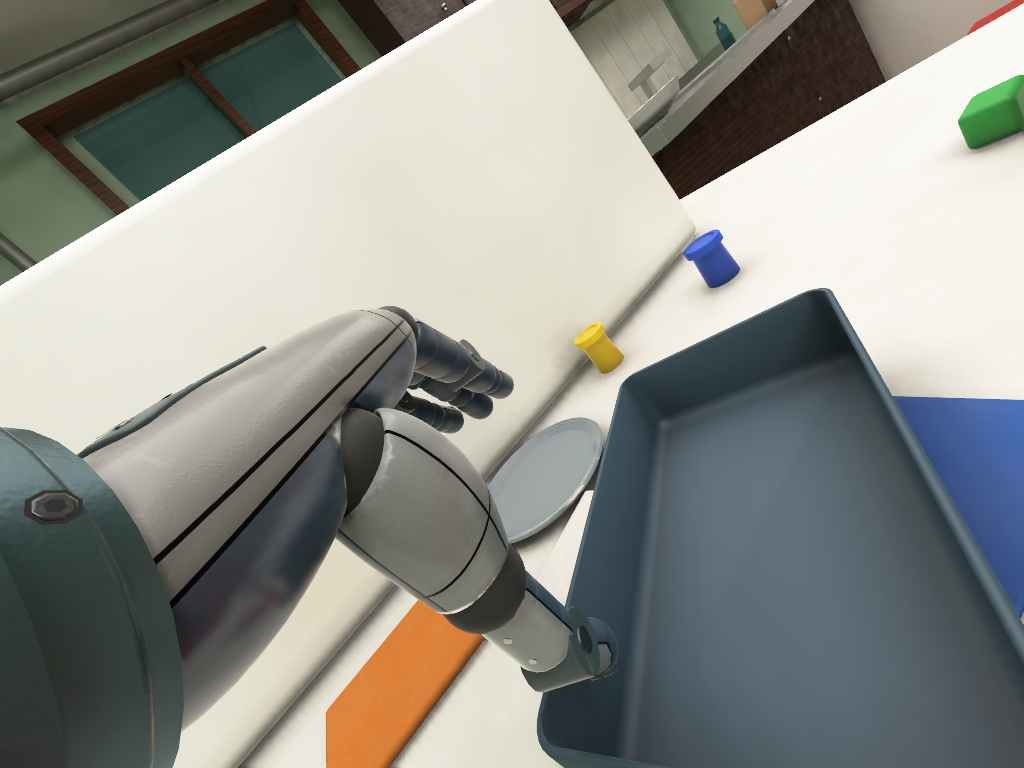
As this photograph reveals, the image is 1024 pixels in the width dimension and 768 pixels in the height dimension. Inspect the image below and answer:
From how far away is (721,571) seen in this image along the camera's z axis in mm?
192

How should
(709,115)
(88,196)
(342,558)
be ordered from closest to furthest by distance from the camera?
(342,558) < (709,115) < (88,196)

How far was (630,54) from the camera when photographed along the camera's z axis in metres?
2.76

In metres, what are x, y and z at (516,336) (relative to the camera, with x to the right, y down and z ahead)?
(0.005, -0.057, 0.498)

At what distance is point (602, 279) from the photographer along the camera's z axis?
21.78 inches

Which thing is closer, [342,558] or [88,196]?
[342,558]

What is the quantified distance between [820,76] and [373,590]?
263.5 centimetres

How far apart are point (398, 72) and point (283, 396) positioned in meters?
0.52

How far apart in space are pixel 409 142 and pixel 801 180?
47.9 cm

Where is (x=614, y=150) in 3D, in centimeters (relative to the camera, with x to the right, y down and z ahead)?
(14.0, -31.9, 57.1)

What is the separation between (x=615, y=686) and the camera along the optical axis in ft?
0.57

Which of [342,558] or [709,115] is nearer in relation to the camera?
[342,558]

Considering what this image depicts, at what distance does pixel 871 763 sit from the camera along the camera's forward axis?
11.9 cm

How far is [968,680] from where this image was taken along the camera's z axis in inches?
4.64

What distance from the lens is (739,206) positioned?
0.61 meters

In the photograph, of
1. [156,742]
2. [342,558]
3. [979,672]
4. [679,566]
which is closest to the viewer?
[156,742]

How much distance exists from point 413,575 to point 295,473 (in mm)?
35

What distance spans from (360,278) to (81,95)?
225.5cm

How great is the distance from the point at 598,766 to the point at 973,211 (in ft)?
1.28

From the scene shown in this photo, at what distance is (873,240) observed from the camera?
0.33 meters

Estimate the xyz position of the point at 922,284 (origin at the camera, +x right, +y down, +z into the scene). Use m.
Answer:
(0.254, -0.062, 0.259)

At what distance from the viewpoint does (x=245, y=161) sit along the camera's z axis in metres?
0.39

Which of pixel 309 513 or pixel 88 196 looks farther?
pixel 88 196
